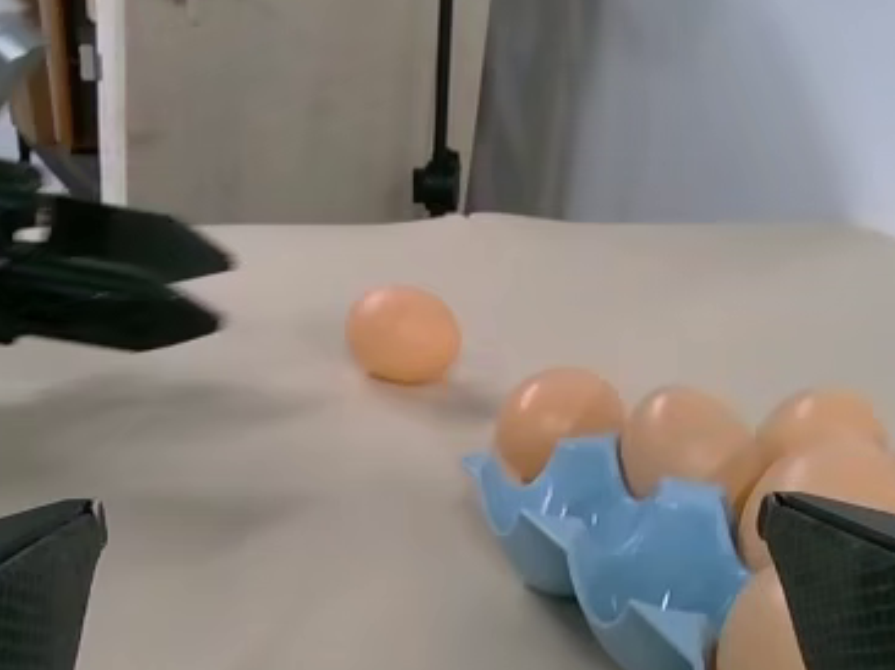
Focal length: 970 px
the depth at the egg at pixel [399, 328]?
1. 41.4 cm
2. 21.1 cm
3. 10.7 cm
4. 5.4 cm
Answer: 1
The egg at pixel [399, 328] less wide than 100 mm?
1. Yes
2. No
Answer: 1
